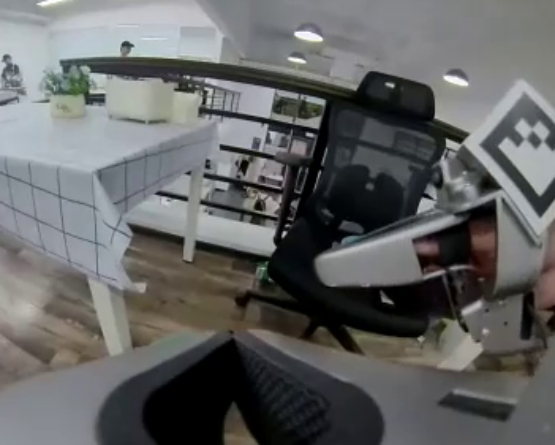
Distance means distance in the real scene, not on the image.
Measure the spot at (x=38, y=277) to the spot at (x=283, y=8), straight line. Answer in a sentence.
That's roughly 5255 mm.
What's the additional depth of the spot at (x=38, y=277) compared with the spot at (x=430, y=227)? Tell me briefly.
607 mm farther.
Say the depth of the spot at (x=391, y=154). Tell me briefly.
949 mm.
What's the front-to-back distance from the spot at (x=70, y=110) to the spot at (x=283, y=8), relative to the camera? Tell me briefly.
Looks like 3040 mm.
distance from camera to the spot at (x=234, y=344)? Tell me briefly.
Around 96 mm.
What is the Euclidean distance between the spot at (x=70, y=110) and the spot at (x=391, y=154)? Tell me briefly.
Approximately 1186 mm.
